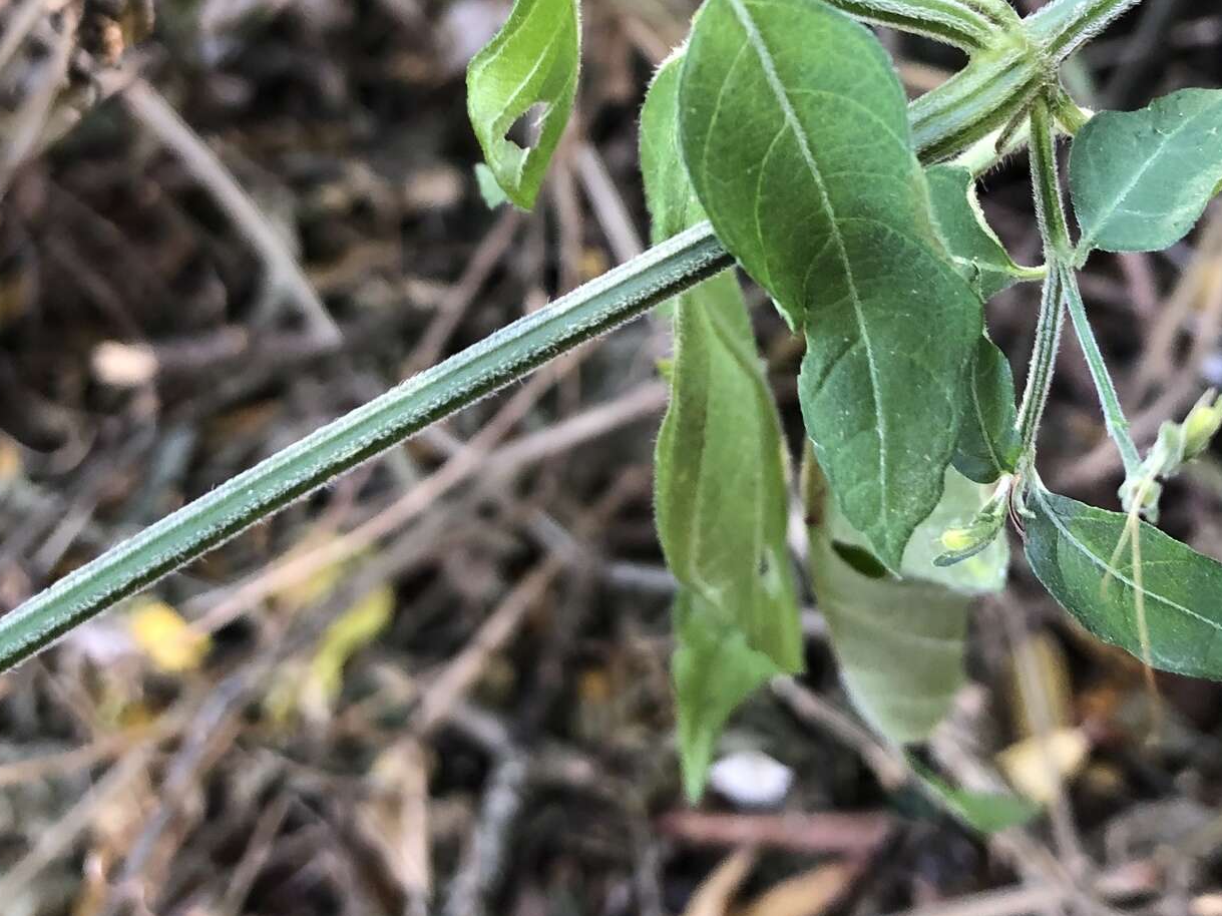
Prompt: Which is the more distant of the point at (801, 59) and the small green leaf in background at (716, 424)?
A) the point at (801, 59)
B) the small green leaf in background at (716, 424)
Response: B)

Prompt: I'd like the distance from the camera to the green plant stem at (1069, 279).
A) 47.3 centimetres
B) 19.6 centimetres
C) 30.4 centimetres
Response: B)

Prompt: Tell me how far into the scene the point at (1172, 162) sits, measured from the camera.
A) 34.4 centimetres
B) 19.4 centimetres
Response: B)

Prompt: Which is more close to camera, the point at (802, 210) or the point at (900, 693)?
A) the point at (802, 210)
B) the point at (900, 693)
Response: A)

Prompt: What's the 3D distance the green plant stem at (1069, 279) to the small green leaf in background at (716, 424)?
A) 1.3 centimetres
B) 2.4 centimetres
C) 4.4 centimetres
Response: C)

